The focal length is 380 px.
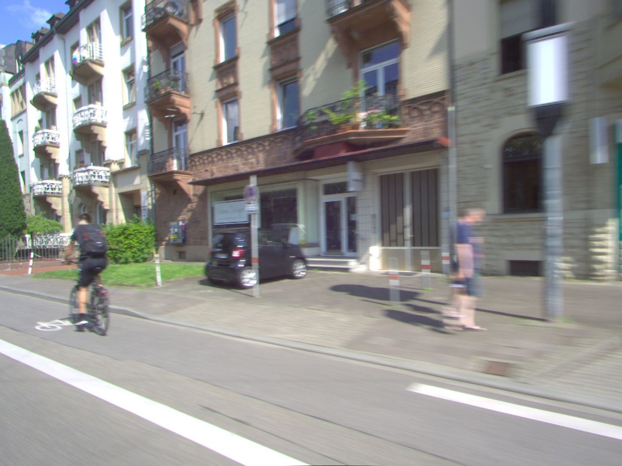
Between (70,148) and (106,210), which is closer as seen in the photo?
(106,210)

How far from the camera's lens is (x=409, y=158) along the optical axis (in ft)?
37.7

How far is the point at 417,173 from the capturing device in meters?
11.6

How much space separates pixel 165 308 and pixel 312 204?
7.32 m

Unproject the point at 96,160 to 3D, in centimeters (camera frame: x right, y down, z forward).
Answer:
(-1385, -447, 2566)

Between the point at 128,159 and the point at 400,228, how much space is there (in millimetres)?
18319

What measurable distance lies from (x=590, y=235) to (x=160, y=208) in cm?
1911

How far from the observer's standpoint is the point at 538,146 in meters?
11.1

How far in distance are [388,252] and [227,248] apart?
5164 millimetres

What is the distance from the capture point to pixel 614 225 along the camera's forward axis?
8.19 m

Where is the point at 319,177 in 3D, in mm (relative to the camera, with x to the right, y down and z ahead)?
(325, -1974, 14233)

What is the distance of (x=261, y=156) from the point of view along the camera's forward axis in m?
15.7

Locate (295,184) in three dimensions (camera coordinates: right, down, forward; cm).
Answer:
(-60, -188, 1543)

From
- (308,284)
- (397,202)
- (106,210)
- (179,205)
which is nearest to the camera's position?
(308,284)

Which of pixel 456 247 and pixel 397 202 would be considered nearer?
pixel 456 247

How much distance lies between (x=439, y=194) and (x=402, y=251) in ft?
6.75

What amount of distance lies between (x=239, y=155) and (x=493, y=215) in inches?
423

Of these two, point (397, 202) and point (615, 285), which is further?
point (397, 202)

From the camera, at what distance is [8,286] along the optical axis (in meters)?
12.9

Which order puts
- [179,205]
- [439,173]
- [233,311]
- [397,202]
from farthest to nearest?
[179,205], [397,202], [439,173], [233,311]

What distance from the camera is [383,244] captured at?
12.5 meters

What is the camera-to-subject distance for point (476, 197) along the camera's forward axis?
10217 millimetres

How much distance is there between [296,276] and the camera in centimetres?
1140
